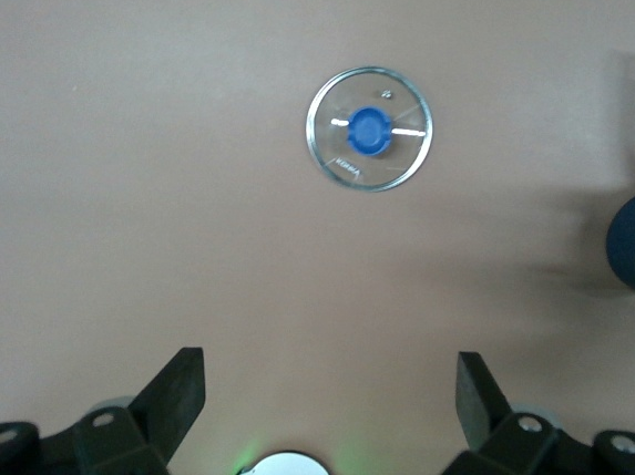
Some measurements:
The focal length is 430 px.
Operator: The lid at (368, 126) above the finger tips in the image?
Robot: yes
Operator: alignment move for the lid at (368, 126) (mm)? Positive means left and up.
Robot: -23, +139
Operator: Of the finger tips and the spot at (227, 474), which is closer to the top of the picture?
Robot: the finger tips
